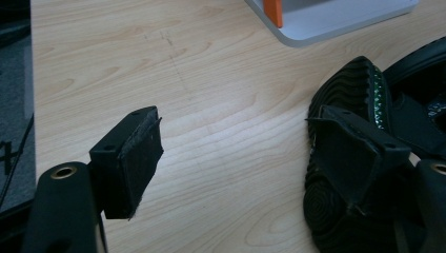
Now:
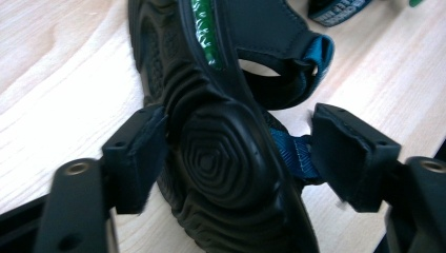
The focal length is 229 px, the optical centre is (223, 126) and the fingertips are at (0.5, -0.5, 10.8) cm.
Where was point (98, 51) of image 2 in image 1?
[279, 115]
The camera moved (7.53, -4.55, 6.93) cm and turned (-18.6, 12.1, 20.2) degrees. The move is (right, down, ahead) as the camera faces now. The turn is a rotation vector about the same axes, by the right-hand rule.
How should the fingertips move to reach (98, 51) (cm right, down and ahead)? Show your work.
Match in image 1: (279, 115)
Lens distortion: small
Without the rotation = (279, 115) rotated by (18.6, -12.1, -20.2) degrees = (211, 28)
Shift in x = 211 - 98 = 113 px
Pixels from centre = 211 - 223 = -12 px
Depth = (focal length * move right - pixels from centre * move ahead) / shift = (229 * 7.53 - (-12) * 6.93) / 113 = (1724.37 - (-83.16)) / 113 = 1807.53 / 113 = 16.0 cm
Right of the camera = (x - centre x) * depth / focal length = (98 - 223) * 16.0 / 229 = -8.7 cm
Down from the camera = (y - centre y) * depth / focal length = (51 - 126) * 16.0 / 229 = -5.2 cm
From the fingertips = (right, down, depth) - fingertips = (-8.7, -5.2, 16.0) - (0.5, -0.5, 10.8) = (-9.2, -4.7, 5.2) cm
Between the fingers? no
